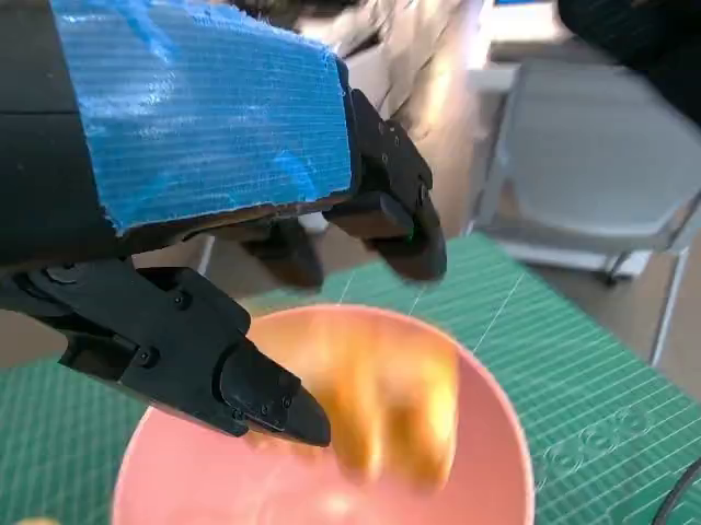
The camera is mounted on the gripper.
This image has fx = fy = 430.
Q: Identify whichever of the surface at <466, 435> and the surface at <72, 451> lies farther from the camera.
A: surface at <72, 451>
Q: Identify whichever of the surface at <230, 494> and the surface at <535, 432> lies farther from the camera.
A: surface at <535, 432>
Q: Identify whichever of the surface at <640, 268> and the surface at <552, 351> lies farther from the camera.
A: surface at <640, 268>
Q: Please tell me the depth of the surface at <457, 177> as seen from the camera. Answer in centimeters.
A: 176.8
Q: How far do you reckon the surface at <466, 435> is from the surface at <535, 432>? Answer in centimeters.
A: 9.9
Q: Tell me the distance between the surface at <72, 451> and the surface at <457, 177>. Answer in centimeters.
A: 166.7
